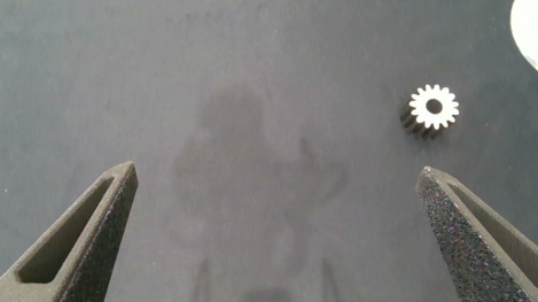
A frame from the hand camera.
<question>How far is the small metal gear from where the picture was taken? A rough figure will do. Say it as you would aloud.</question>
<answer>thirty-three centimetres</answer>
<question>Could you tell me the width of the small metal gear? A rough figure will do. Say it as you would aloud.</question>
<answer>four centimetres</answer>
